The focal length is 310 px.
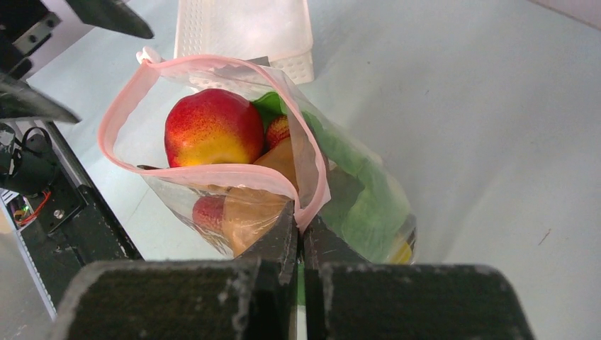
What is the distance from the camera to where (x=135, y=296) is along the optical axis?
32 millimetres

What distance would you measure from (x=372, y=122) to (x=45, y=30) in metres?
0.377

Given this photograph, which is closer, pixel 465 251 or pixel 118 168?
pixel 465 251

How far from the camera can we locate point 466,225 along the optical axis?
1.228 feet

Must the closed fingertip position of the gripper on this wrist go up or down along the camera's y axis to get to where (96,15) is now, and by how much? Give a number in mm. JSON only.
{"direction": "up", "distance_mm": 143}

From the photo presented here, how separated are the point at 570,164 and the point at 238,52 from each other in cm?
52.5

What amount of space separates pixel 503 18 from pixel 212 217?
548 mm

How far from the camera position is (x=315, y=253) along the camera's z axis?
0.083m

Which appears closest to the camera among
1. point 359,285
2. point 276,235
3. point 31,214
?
point 359,285

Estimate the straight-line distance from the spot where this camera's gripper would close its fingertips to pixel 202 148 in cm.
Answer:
8.4

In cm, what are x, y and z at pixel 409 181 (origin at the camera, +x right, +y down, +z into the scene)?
(14.2, 1.4, 40.8)

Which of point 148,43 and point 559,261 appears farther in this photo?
point 148,43

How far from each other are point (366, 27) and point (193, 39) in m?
0.296

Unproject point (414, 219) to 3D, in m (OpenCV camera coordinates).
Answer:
(0.141, 0.062, 0.385)

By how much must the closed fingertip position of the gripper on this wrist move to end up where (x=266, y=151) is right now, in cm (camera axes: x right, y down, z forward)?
(-2.5, -3.1, 6.1)

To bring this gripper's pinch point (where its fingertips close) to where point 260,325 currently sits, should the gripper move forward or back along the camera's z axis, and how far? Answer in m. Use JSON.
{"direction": "back", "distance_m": 0.113}

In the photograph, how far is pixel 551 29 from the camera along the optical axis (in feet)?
1.500

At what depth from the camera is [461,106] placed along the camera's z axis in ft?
1.427

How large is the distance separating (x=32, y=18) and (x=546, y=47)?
61.7cm

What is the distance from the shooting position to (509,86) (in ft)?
1.423

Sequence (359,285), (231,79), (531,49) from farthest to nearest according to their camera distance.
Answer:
(531,49) > (231,79) > (359,285)

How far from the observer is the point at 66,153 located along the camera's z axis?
53.0cm

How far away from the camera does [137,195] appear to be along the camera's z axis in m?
0.475

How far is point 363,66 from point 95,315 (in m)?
0.509

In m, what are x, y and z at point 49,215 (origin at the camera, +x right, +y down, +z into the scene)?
(-0.401, 0.071, 0.478)

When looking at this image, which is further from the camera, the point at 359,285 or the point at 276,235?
the point at 276,235

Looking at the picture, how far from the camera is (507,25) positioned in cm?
47.3
